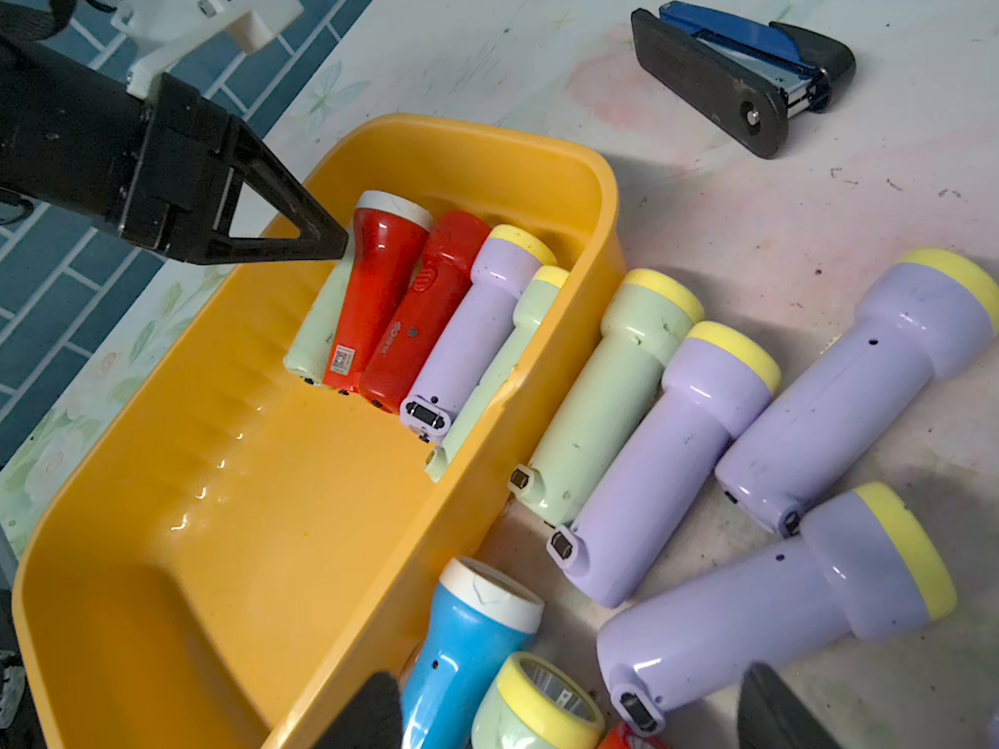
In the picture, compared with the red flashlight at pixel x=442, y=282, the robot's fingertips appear lower.
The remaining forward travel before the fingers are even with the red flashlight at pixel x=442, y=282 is 25.5 cm.
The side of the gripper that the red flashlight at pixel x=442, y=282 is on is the left.
